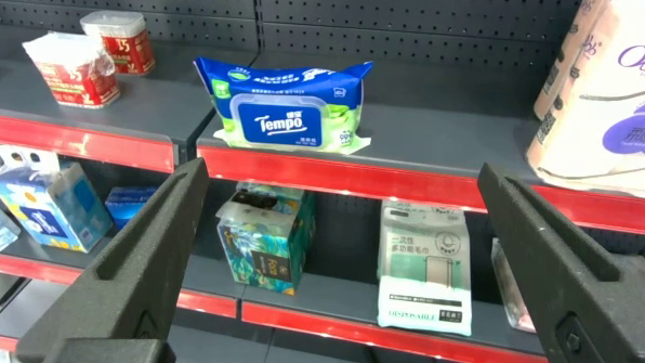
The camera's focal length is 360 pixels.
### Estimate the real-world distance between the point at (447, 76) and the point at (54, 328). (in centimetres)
61.6 centimeters

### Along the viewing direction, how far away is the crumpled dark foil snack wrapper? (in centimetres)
not in this picture

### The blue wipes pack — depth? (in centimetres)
38.6 centimeters

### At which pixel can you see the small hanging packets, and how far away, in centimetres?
not in the image

